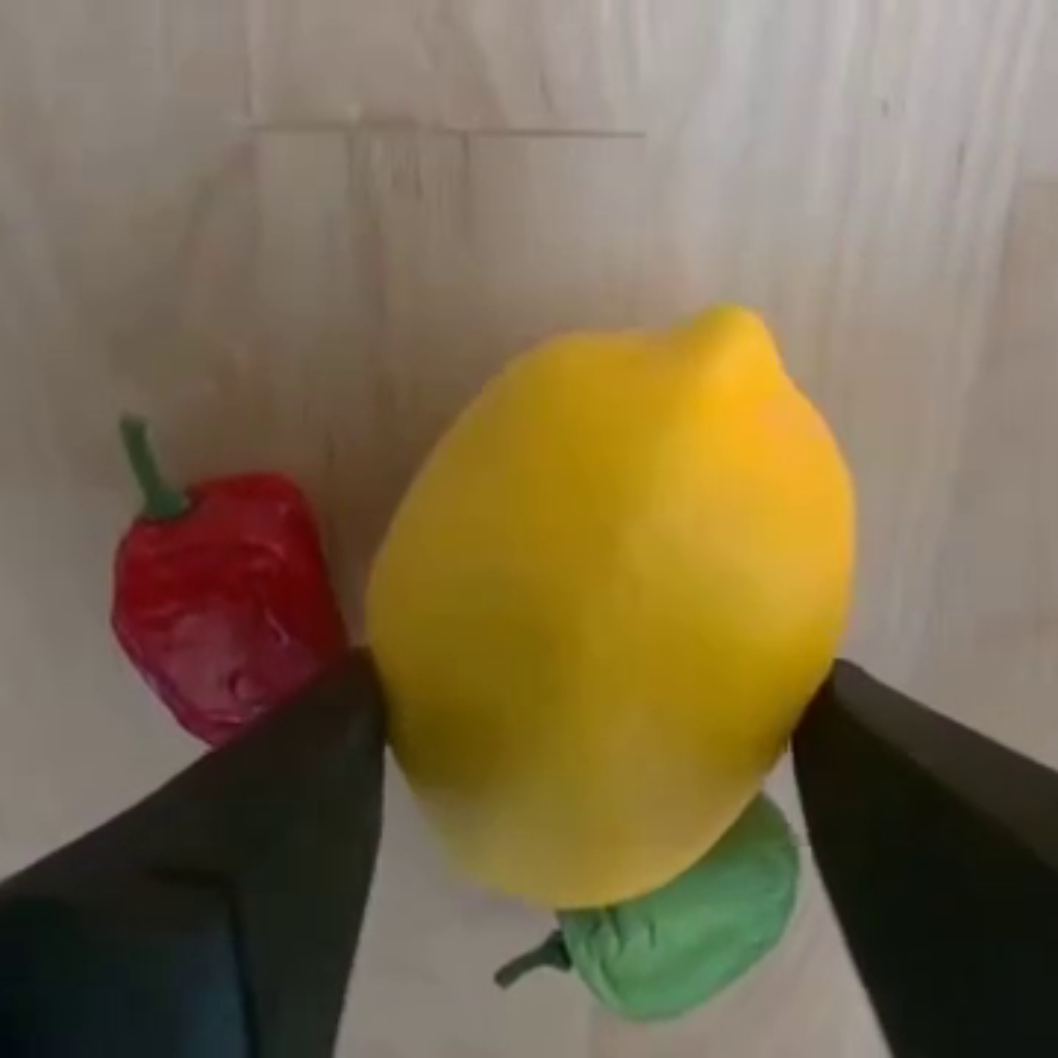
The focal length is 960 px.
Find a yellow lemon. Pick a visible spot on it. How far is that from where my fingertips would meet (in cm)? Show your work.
Where the fingertips would meet: at (603, 695), depth: about 10.9 cm
Yellow lemon: at (612, 574), depth: about 8.6 cm
Forward = object depth - fingertip depth = 8.6 - 10.9 = -2.3 cm
Right of the fingertips: about -0.1 cm
Down from the fingertips: about -1.5 cm
Straight-line distance = sqrt(forward^2 + right^2 + down^2) = sqrt((-2.3)^2 + (-0.1)^2 + (-1.5)^2) = 2.7 cm
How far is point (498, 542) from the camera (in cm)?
9.0
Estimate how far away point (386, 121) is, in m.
0.11
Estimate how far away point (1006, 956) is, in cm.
6.8
